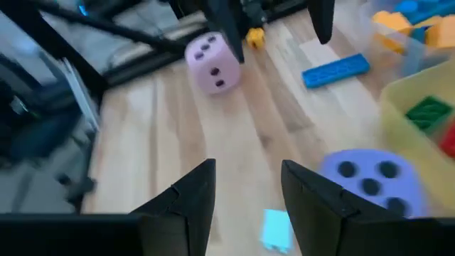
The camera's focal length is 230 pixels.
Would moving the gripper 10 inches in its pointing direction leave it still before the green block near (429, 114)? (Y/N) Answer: N.
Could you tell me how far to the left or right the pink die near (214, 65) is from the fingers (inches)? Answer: My estimate is 1.4 inches to the left.
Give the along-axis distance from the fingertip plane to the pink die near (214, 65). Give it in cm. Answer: Estimated 30.3 centimetres.
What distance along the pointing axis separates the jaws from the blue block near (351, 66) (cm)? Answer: Around 27.9 centimetres forward.
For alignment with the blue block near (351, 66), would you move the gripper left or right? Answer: Easy: right.
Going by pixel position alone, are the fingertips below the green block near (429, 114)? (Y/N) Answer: Y.
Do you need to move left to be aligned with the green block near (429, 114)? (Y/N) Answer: N.
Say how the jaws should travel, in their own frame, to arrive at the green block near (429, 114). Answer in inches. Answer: Go 9.0 inches to the right, 0.9 inches down and 6.6 inches forward.
